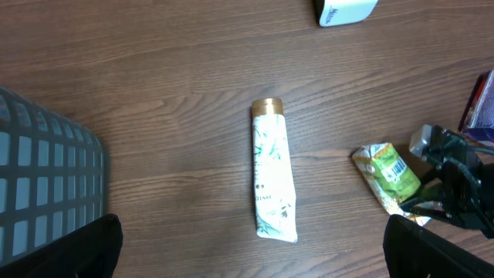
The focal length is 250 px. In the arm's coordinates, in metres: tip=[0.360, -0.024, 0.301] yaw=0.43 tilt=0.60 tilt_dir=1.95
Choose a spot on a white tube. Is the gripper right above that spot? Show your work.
White tube: pixel (273, 178)
Spot straight below the gripper: (240, 189)
Offset right in the image: about 0.046 m
Offset up in the image: about 0.016 m
Image right, in the arm's axes = (cos(yaw), sin(yaw)) = (cos(0.43), sin(0.43)) = (0.909, 0.417)
Image up, in the arm's axes = (-sin(yaw), cos(yaw)) = (-0.417, 0.909)
Move = offset right * image right + offset up * image up = 0.046 * (0.909, 0.417) + 0.016 * (-0.417, 0.909) = (0.035, 0.034) m
New position = tip + move = (0.360, -0.024) + (0.035, 0.034) = (0.395, 0.010) m
Distance to move = sqrt(0.035^2 + 0.034^2) = 0.049 m
Lined up (within 0.02 m)? 0.049 >= 0.02, so no
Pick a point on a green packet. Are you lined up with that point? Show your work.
Green packet: pixel (394, 181)
Spot straight below the gripper: (240, 189)
Offset right in the image: about 0.213 m
Offset up in the image: about 0.013 m
Image right, in the arm's axes = (cos(yaw), sin(yaw)) = (cos(0.43), sin(0.43)) = (0.909, 0.417)
Image up, in the arm's axes = (-sin(yaw), cos(yaw)) = (-0.417, 0.909)
Move = offset right * image right + offset up * image up = 0.213 * (0.909, 0.417) + 0.013 * (-0.417, 0.909) = (0.188, 0.101) m
New position = tip + move = (0.360, -0.024) + (0.188, 0.101) = (0.548, 0.077) m
Distance to move = sqrt(0.188^2 + 0.101^2) = 0.213 m
Lined up (within 0.02 m)? 0.213 >= 0.02, so no
